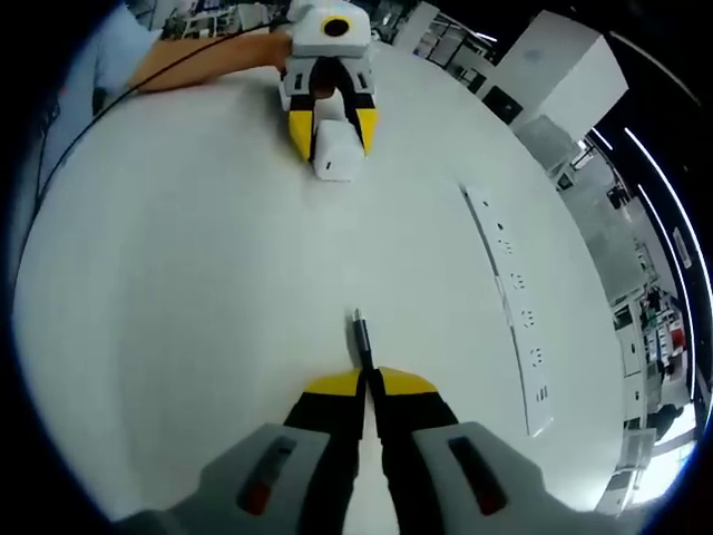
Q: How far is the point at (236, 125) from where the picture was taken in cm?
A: 18.4
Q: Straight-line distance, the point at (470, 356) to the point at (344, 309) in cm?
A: 10.4
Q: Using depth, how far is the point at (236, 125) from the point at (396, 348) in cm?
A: 25.6
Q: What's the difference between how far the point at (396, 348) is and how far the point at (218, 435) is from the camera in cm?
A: 6.3
